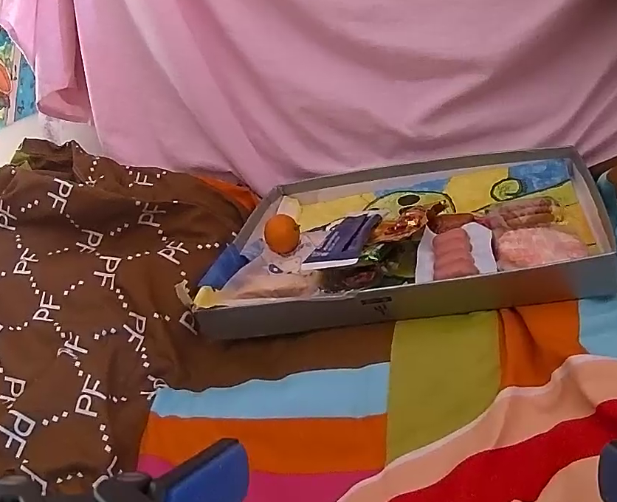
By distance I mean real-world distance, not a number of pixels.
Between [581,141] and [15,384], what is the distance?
2.063ft

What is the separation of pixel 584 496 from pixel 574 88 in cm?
48.9

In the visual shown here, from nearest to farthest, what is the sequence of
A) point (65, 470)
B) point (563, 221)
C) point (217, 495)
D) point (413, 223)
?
1. point (217, 495)
2. point (65, 470)
3. point (563, 221)
4. point (413, 223)

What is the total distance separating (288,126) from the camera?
670 millimetres

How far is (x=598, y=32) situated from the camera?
542 millimetres

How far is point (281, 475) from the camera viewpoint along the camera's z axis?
343 millimetres

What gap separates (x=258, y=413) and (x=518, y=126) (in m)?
0.428

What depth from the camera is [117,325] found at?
48.1cm

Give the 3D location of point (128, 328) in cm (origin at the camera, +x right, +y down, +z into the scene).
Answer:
(-16.8, 6.6, 48.3)

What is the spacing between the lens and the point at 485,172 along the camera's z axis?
1.928 ft

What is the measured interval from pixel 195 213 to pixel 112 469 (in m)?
0.285

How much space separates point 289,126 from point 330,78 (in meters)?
0.077

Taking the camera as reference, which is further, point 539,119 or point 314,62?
point 314,62

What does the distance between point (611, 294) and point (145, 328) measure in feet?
1.287

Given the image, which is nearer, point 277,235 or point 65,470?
point 65,470

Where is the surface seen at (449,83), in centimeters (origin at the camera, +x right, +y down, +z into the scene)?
(15.5, -19.6, 59.7)

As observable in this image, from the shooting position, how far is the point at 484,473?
28.7 centimetres

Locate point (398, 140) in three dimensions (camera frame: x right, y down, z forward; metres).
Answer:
(0.101, -0.130, 0.627)

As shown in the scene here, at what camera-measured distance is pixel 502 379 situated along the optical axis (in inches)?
13.31

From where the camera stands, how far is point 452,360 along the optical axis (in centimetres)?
36.5

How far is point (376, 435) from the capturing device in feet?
1.140

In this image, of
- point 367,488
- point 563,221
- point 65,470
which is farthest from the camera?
point 563,221

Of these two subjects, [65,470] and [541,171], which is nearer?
[65,470]
